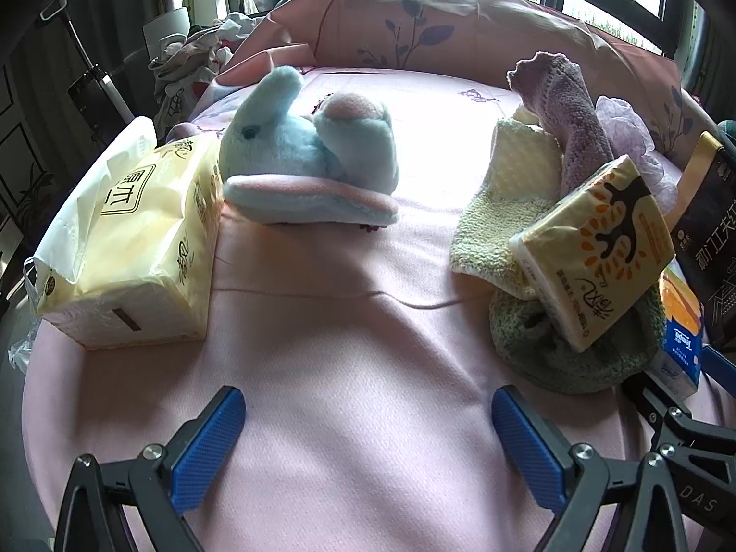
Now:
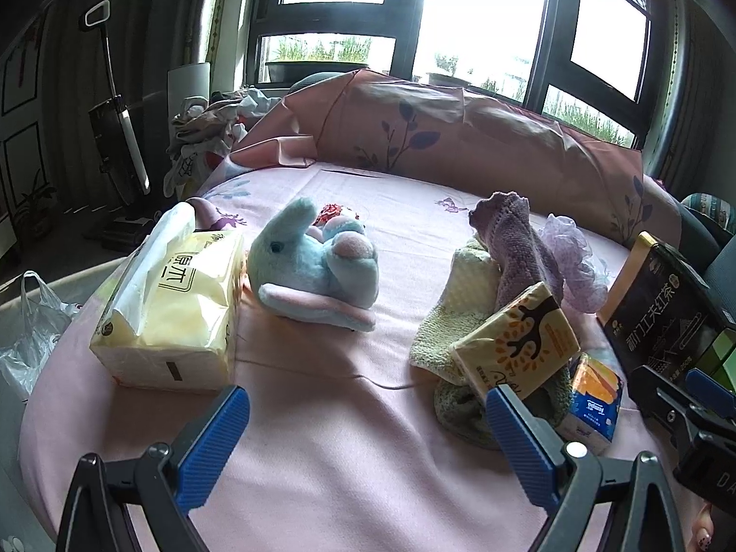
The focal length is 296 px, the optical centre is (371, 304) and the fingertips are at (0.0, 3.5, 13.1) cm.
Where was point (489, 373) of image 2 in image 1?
[574, 281]
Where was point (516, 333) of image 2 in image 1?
[605, 222]
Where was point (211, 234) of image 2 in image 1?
[175, 143]
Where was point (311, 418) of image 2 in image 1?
[313, 361]
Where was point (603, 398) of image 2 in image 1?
[689, 327]
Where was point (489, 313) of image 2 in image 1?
[555, 198]
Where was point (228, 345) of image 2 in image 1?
[187, 269]
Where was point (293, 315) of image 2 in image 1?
[275, 213]
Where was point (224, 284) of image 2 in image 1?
[182, 191]
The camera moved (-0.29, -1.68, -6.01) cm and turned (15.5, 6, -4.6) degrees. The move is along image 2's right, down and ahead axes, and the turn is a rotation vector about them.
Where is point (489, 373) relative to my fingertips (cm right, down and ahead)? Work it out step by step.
Same point in image 1: (574, 281)
Lens distortion: too large to triangulate
Estimated depth ≈ 15.4 cm
Right of the camera ≈ 6.6 cm
Down from the camera ≈ 3.8 cm
From the fingertips = (right, down, depth) - fingertips = (6.6, 3.8, 15.4) - (0.0, 3.5, 13.1) = (6.6, 0.3, 2.3) cm
If I closed now, would that point be between the fingertips? no
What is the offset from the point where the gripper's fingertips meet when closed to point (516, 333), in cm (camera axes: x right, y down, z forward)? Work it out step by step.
Same point in image 1: (605, 222)
Lens distortion: too large to triangulate
Estimated depth ≈ 15.6 cm
Right of the camera ≈ 8.4 cm
Down from the camera ≈ 1.7 cm
From the fingertips = (right, down, depth) - fingertips = (8.4, 1.7, 15.6) - (0.0, 3.5, 13.1) = (8.4, -1.8, 2.5) cm
If I closed now, would that point be between the fingertips? no
